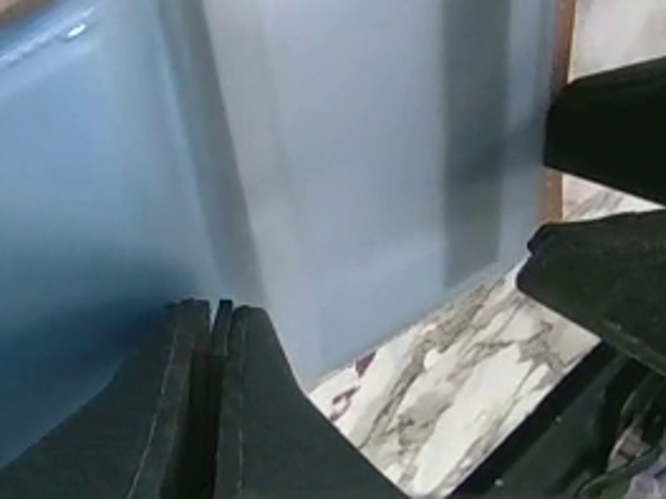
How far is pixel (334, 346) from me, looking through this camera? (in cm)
17.9 centimetres
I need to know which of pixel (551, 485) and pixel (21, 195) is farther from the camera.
pixel (551, 485)
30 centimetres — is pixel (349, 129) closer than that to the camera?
yes
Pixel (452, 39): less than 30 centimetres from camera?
yes
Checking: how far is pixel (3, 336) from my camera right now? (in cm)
11.9 centimetres
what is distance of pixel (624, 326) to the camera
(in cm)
15.5 centimetres
